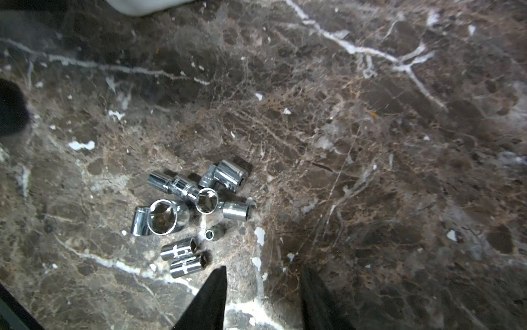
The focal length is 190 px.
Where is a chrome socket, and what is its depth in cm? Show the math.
Position in the image: (182, 249)
Edges: (160, 254), (197, 245)
Span in the image = √((197 - 160)² + (254 - 245)²) = 38 px
Physical span ≈ 2.9 cm
Depth = focal length × physical span / span in the image = 190 × 2.9 / 38 = 14.5 cm
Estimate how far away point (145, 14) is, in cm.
19.2
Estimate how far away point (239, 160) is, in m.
0.160
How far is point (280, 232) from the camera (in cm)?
14.6
